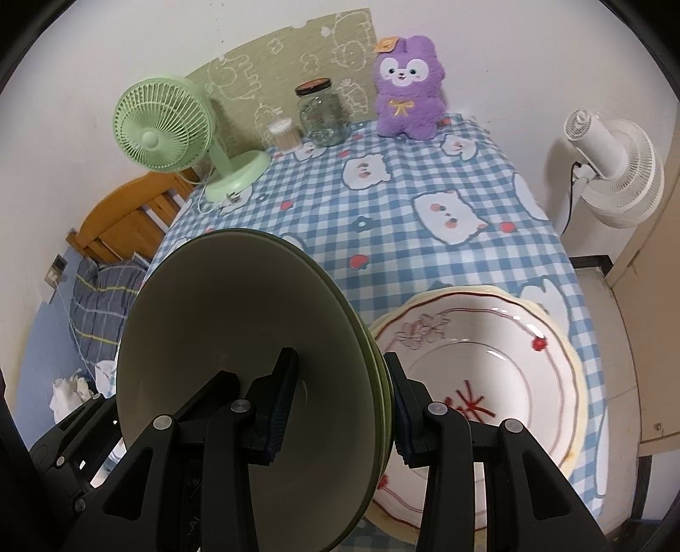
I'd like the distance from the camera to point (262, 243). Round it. 9 centimetres.
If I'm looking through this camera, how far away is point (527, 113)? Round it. 39 centimetres.
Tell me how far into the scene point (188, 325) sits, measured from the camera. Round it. 12 centimetres.
